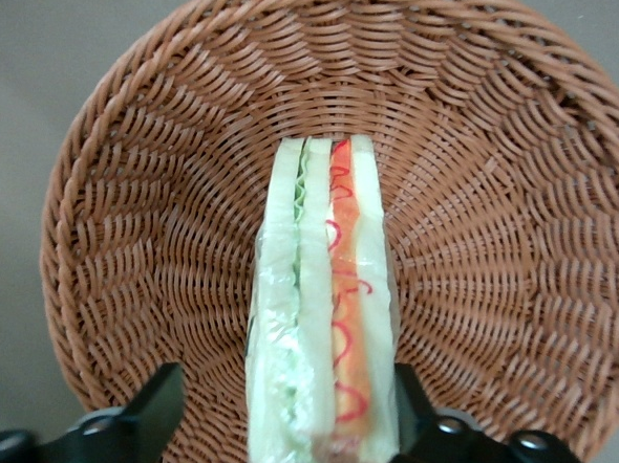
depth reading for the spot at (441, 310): 9.1 inches.
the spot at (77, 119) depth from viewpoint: 7.3 inches.
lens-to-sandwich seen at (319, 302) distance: 5.8 inches.
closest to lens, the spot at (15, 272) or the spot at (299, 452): The spot at (299, 452).
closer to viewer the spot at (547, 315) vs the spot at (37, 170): The spot at (547, 315).
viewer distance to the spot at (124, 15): 9.2 inches.
